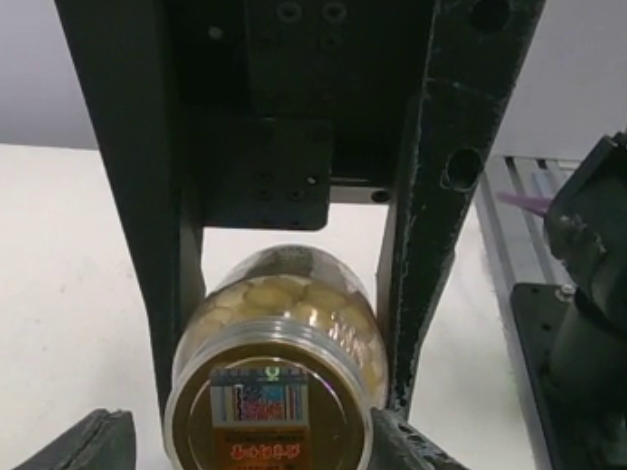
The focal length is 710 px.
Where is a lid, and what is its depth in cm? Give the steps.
Pixel: (267, 416)
Endpoints: (165, 422), (370, 422)
Apparent span = 370 − 165 = 205 px
Physical span ≈ 4.0 cm
Depth = focal length × physical span / apparent span = 710 × 4.0 / 205 = 13.9 cm
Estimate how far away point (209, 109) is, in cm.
18.7
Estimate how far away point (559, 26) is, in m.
0.583
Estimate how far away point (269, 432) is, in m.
0.138
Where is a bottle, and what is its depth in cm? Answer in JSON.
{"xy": [278, 369], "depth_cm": 13.4}
